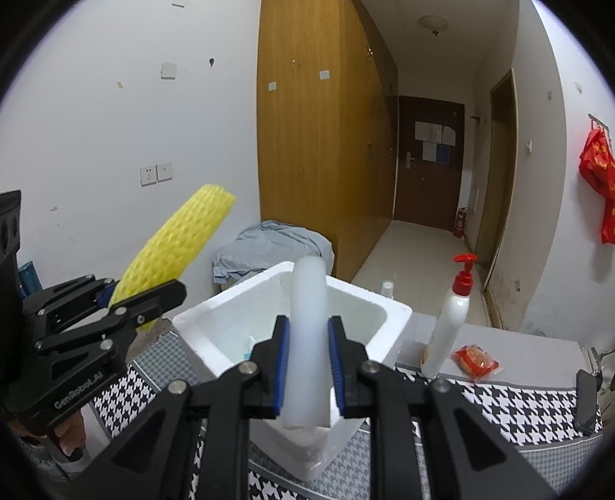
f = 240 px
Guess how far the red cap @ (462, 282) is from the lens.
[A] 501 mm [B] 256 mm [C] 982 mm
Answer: [B]
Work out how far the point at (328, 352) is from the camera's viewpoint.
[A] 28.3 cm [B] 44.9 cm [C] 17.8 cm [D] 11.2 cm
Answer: [D]
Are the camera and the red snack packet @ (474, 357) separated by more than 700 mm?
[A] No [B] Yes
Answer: [A]
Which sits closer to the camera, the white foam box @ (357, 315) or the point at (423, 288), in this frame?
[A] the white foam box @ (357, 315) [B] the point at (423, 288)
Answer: [A]
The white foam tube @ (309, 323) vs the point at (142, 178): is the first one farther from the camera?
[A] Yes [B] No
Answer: [B]
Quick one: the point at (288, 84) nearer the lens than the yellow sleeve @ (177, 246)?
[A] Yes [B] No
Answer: [B]
